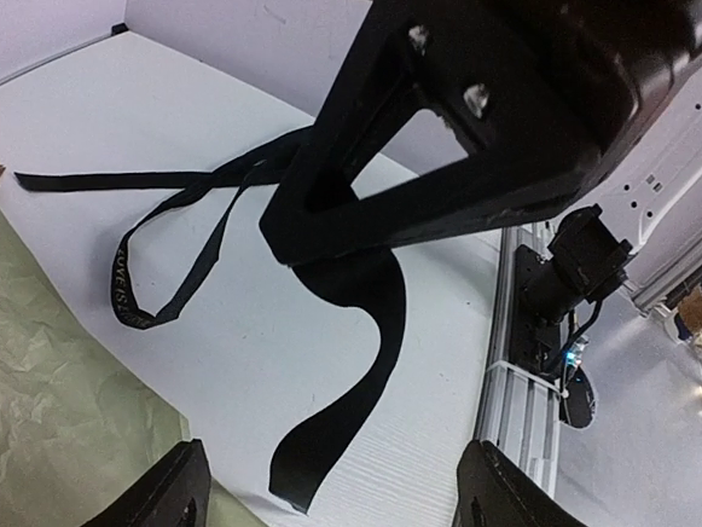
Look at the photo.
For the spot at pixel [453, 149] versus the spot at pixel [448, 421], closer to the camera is the spot at pixel [448, 421].
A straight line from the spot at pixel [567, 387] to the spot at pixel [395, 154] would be 40.0cm long.
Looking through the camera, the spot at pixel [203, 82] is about 53.3cm away.
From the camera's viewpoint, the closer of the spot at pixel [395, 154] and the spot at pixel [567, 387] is the spot at pixel [567, 387].
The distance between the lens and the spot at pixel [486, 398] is 37.4cm.
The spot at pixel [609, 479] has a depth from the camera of 34.9cm.
